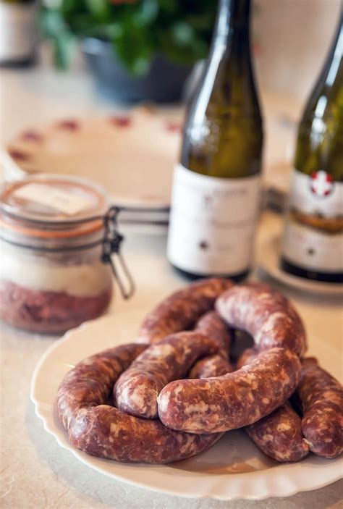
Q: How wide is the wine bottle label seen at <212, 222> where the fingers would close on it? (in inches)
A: approximately 3.6in
